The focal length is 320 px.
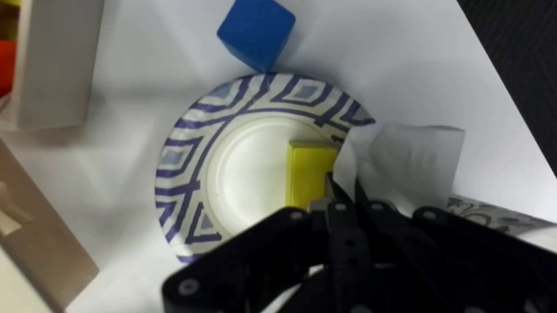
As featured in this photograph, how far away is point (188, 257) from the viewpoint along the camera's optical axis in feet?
0.72

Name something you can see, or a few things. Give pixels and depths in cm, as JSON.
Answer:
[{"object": "tissue square", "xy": [407, 161], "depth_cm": 15.9}, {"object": "blue block", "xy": [259, 33], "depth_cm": 16.4}, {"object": "yellow block", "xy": [307, 173], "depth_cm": 19.8}]

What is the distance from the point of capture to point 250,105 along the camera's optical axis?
20.9 centimetres

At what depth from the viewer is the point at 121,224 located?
0.767 ft

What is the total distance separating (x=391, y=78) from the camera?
0.743ft

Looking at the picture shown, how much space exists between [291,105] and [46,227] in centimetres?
18.3

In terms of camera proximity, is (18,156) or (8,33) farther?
(18,156)

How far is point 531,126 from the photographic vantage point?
1052 millimetres

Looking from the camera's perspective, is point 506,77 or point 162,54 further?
point 506,77

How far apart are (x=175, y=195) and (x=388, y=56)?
6.92 inches

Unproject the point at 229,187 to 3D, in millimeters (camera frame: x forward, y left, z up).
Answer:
(229, 37, -21)

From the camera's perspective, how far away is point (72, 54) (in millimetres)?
187

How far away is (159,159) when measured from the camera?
209mm

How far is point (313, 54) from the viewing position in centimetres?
22.0

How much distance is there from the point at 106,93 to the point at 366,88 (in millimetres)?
179

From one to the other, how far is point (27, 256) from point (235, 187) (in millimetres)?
130

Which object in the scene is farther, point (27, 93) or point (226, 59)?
point (226, 59)

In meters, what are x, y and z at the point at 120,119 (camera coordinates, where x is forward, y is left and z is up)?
(0.220, 0.111, 0.027)
